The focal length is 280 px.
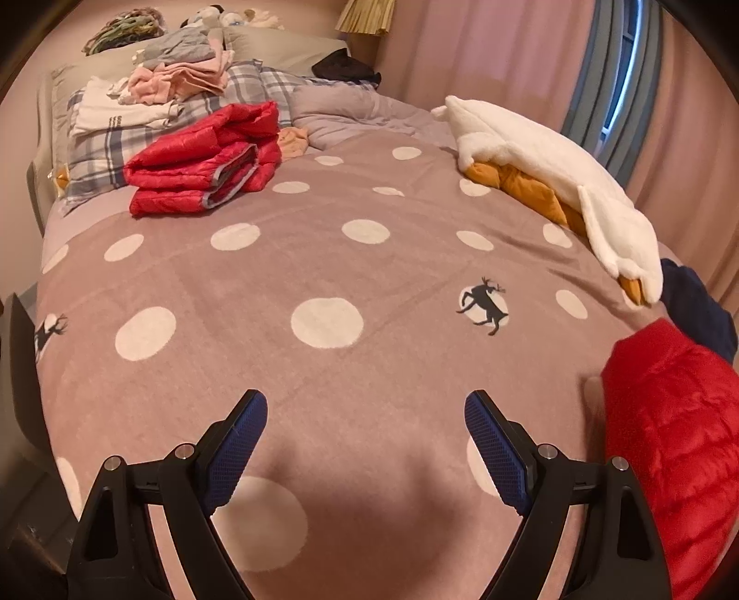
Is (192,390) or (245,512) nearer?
(245,512)

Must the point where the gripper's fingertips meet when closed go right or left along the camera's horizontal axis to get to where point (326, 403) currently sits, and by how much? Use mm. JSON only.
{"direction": "left", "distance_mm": 30}

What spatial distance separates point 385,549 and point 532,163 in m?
0.631

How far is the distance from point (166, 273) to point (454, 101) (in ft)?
2.171

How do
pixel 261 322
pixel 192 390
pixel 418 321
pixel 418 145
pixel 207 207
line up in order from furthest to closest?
1. pixel 418 145
2. pixel 207 207
3. pixel 418 321
4. pixel 261 322
5. pixel 192 390

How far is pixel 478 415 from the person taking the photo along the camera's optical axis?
9.7 centimetres

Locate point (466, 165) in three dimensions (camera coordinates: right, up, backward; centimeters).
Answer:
(20.5, 31.7, -51.1)

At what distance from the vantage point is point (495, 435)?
0.082 m

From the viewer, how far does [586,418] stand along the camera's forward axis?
0.744 ft

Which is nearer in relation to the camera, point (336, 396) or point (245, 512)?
point (245, 512)

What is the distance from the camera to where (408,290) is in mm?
314

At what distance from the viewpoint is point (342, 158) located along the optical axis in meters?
0.601

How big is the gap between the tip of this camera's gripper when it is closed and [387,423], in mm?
83

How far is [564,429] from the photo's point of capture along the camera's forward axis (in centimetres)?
21.5

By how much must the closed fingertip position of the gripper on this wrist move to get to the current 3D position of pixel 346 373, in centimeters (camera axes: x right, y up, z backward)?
(-1.7, -1.0, -9.5)

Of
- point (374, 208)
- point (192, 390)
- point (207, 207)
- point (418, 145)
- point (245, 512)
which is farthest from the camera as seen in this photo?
point (418, 145)

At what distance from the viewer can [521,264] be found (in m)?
0.412

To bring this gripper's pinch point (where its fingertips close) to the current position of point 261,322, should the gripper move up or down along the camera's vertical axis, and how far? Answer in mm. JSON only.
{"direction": "up", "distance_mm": 30}

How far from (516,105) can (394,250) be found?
116.0cm

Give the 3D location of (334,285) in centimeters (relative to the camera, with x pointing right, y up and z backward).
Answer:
(-3.5, 3.4, -29.9)

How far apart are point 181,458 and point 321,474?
4.77 inches

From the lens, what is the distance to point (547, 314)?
1.099 feet

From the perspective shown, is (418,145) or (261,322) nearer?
(261,322)

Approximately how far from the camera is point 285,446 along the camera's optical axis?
0.173 metres

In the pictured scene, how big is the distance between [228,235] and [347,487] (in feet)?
1.078

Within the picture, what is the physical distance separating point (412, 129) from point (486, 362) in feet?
2.994

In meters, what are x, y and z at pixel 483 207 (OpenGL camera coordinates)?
(0.222, 0.211, -0.486)
